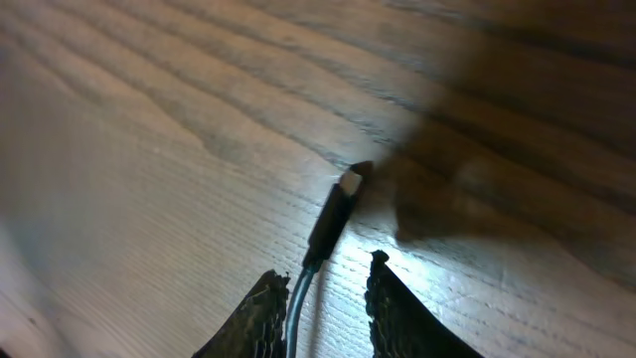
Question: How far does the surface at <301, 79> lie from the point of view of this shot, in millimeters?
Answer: roughly 102 millimeters

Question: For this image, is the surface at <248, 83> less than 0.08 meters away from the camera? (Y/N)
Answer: N

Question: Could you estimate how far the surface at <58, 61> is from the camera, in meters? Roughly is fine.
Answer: roughly 0.16 meters

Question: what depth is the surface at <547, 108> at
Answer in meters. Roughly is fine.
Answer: roughly 0.08 meters

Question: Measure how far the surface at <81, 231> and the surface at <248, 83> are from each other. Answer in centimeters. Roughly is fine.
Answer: roughly 17 centimeters

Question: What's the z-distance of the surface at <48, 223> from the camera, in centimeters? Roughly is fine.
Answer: roughly 22 centimeters

